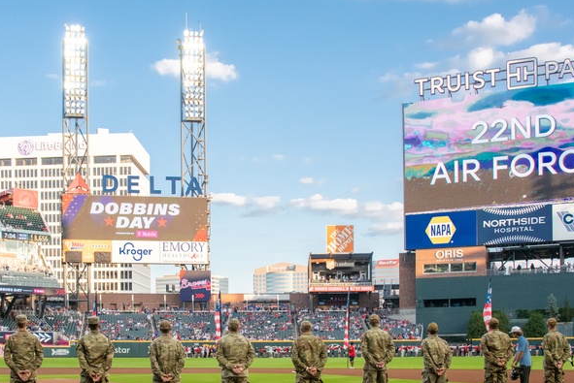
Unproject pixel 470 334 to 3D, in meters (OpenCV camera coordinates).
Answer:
(14.42, 11.27, 65.80)

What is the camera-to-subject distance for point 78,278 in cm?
7105

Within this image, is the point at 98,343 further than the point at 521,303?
No

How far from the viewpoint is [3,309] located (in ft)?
238

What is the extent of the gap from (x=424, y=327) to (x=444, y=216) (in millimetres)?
9192

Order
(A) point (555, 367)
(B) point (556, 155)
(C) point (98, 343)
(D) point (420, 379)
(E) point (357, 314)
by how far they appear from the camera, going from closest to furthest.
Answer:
(C) point (98, 343)
(A) point (555, 367)
(D) point (420, 379)
(B) point (556, 155)
(E) point (357, 314)

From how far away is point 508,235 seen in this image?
217ft

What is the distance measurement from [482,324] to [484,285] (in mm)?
4227

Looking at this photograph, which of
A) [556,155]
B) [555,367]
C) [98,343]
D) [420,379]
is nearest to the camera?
[98,343]

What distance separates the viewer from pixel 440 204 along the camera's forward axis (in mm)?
68183

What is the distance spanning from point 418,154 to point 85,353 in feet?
187

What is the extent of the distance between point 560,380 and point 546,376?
0.31 metres

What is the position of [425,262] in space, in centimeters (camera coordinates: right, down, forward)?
(1174, 604, 7087)

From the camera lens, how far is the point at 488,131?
67.1 meters

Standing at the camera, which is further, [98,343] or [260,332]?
[260,332]

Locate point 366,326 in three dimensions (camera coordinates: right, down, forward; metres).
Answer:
(6.97, 11.87, 72.80)

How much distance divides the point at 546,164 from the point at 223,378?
54846 millimetres

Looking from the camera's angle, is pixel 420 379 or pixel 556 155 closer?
pixel 420 379

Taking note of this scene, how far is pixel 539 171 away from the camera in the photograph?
65.2 m

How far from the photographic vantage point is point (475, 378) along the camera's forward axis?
30.7 meters

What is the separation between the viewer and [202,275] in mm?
77120

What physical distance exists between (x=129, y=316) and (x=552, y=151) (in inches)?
1444

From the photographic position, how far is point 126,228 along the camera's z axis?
6813 centimetres
